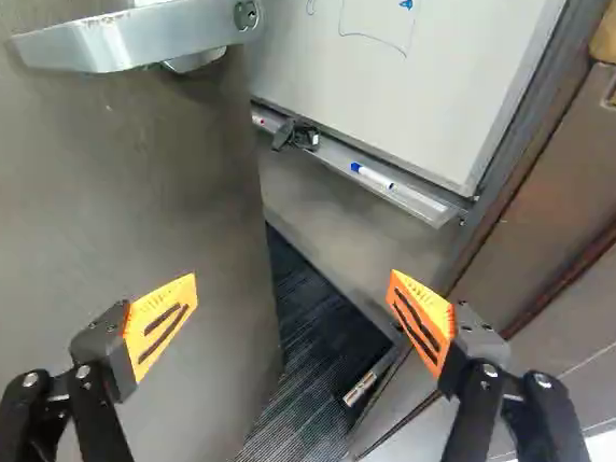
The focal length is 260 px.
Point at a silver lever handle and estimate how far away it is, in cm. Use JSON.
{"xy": [162, 31], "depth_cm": 13.9}
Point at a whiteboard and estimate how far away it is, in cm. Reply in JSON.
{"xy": [408, 50], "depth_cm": 46.5}
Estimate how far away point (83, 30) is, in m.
0.115
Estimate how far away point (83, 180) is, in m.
0.185
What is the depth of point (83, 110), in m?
0.171
